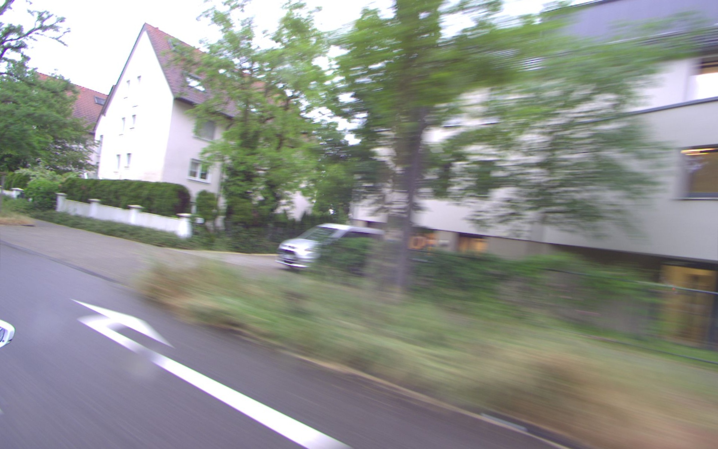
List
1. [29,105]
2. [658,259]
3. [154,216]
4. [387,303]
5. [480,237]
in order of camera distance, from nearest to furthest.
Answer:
[387,303], [658,259], [480,237], [154,216], [29,105]

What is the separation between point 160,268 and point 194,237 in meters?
8.92

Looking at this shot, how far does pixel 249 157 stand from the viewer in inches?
724

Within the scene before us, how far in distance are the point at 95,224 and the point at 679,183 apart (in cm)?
2179

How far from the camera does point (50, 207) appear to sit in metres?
20.7

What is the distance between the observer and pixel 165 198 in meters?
15.7

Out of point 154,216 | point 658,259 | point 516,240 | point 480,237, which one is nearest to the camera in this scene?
point 658,259

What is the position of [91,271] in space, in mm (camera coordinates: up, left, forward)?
(-785, 5998, 8205)

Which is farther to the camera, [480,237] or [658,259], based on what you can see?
[480,237]

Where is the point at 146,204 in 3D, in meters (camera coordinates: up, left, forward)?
(1.28, 9.58, 16.52)

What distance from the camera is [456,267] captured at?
855cm

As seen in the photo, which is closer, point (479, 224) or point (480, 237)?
point (479, 224)

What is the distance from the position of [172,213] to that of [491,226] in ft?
43.1

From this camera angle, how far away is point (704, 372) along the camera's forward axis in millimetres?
5962

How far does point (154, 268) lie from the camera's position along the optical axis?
6710 millimetres

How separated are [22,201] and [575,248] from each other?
28351 mm

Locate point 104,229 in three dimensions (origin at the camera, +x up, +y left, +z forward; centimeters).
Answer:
(22, 1118, 1614)

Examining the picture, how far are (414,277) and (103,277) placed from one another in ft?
22.0

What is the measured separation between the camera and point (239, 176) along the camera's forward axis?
738 inches

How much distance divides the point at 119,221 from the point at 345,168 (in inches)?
482

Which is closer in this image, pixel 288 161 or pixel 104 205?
pixel 288 161

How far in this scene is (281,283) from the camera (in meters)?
6.66

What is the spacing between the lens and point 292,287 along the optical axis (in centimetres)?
693
